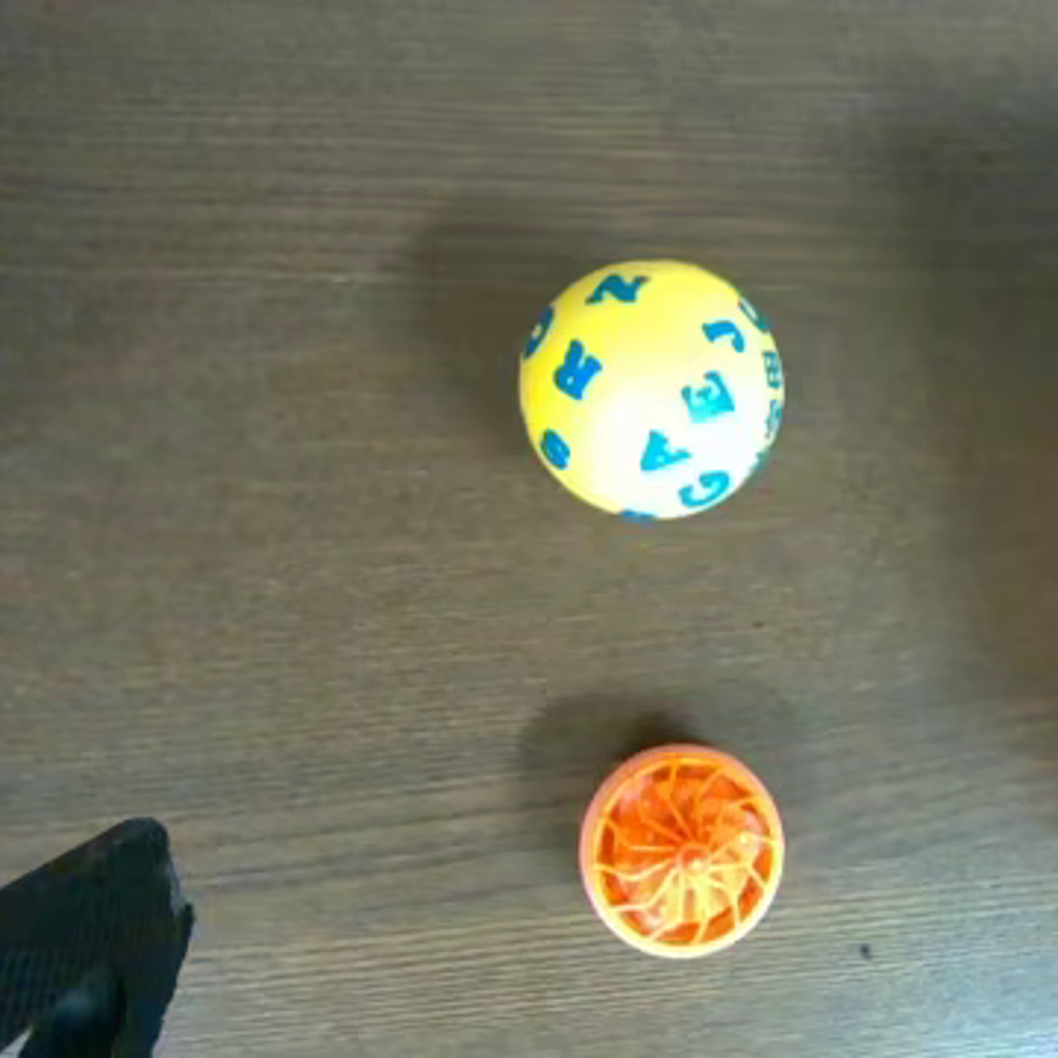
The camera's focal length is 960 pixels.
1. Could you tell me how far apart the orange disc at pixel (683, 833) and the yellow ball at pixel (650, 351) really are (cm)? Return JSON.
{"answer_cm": 12}
